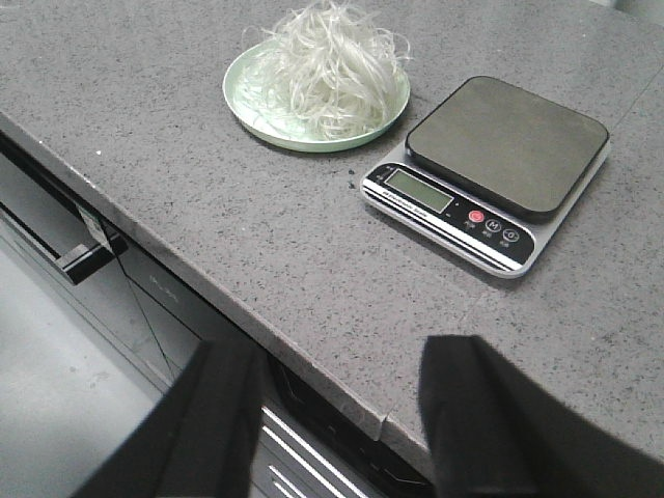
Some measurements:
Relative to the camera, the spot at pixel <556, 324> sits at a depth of 36.3 cm.
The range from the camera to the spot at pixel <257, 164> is 46.0 cm.
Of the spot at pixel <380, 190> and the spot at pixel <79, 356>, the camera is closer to the spot at pixel <380, 190>.
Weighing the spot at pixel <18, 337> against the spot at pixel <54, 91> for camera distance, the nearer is the spot at pixel <54, 91>.
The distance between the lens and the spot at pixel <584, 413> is 32.4 cm.
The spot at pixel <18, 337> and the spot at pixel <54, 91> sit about 101.6 cm from each other.
